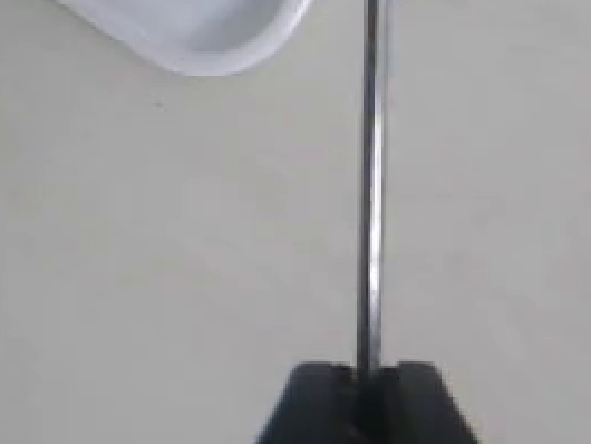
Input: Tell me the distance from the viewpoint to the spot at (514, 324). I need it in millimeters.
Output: 289 mm.
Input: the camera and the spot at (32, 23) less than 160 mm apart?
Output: No.
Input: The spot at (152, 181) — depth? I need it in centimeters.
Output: 32.1 cm.
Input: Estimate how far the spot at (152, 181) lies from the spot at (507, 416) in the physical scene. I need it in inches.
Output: 4.7 in.
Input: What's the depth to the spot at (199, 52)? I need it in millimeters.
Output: 310 mm.
